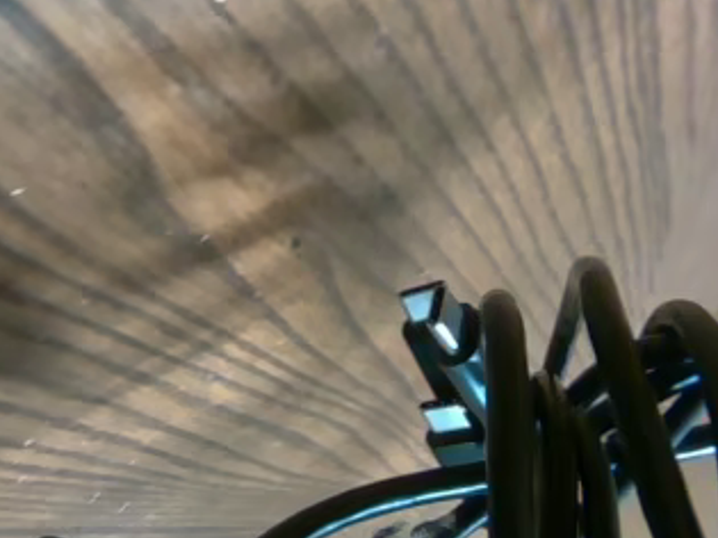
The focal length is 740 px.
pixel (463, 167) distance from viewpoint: 6.3 inches
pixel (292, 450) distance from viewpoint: 7.7 inches
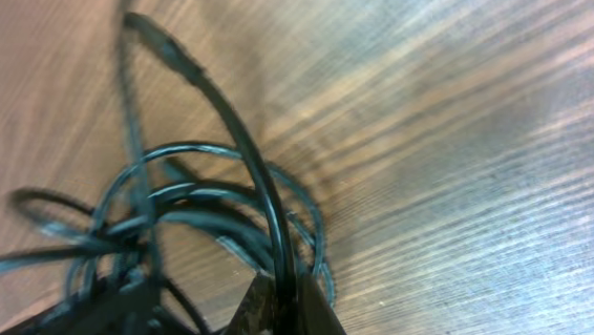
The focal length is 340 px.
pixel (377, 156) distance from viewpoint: 6.5 inches
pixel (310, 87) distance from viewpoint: 6.6 inches
